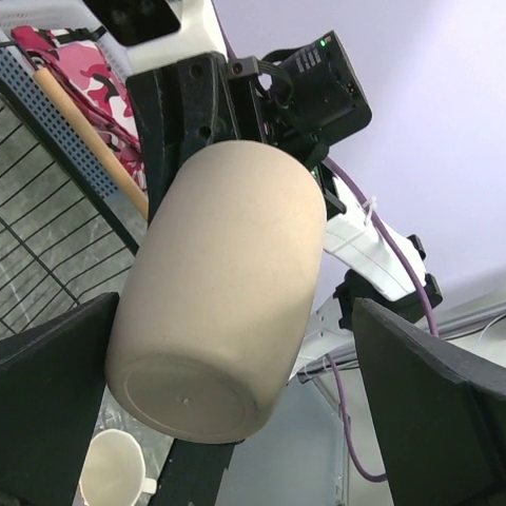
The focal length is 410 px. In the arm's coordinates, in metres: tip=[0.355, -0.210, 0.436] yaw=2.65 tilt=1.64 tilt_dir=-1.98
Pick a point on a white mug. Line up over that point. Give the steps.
White mug: pixel (114, 480)
Going straight down, the gripper lands at: (236, 304)
Offset right in the picture: about 0.201 m (measured in the arm's xy plane; from this camera angle, the point appears left of the landing spot)
Offset up in the picture: about 0.052 m (measured in the arm's xy plane; from this camera angle, the point appears below the landing spot)
Picture right, in the arm's axes = (cos(yaw), sin(yaw)) = (cos(2.65), sin(2.65)) = (-0.882, 0.472)
Picture up, in the arm's axes = (-sin(yaw), cos(yaw)) = (-0.472, -0.882)
Move = offset right * picture right + offset up * picture up = 0.201 * (-0.882, 0.472) + 0.052 * (-0.472, -0.882) = (-0.202, 0.049) m
Target = tip + move = (0.355, -0.210) + (-0.202, 0.049) = (0.153, -0.161) m
Length of the move = sqrt((-0.202)^2 + 0.049^2) = 0.208 m
Lined up already (within 0.02 m)? 0.208 >= 0.02, so no
